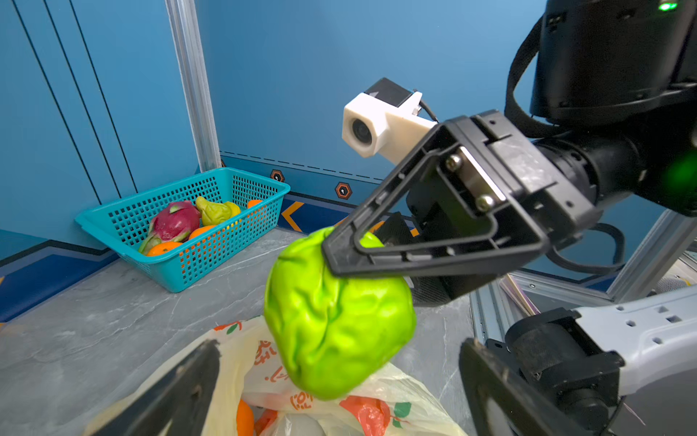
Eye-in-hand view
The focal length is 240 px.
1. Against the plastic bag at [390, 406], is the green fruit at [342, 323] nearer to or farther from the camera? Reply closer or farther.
Closer
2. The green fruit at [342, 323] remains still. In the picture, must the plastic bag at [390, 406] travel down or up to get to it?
Up
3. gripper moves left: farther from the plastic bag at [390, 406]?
Yes
